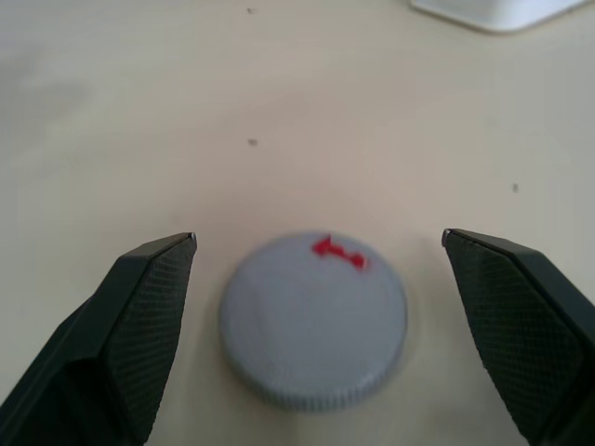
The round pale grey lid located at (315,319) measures 4.9 cm across.
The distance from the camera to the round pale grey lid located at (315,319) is 9.3 cm.
